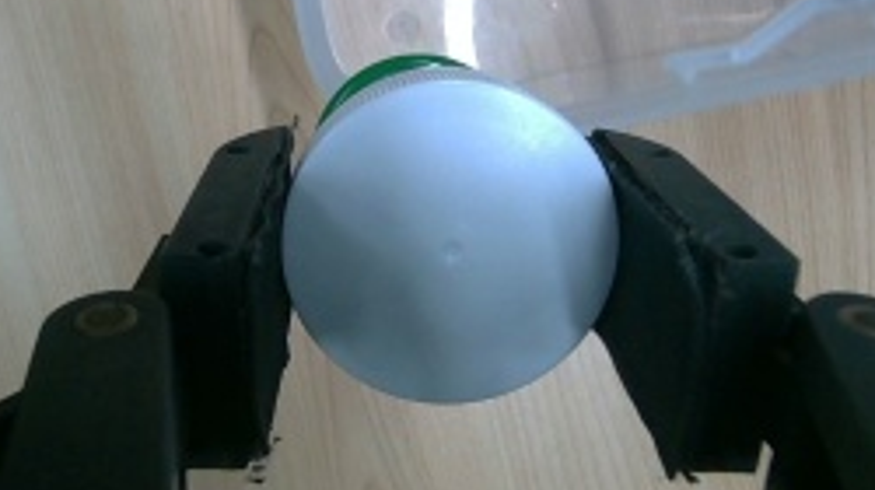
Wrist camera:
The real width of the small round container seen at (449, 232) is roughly 3.7 centimetres.
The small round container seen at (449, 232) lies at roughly 8.2 centimetres from the camera.
